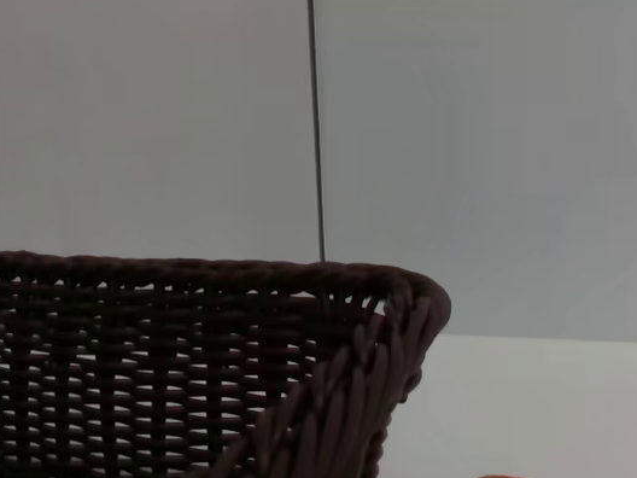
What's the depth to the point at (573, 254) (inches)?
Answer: 28.2 in.
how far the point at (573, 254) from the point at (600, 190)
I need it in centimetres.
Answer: 6.9 cm.
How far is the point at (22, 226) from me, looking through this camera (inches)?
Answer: 34.7 in.
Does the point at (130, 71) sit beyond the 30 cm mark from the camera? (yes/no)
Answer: Yes.
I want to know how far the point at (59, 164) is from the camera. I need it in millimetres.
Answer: 842 mm.
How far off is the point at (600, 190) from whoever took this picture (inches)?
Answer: 27.2 in.
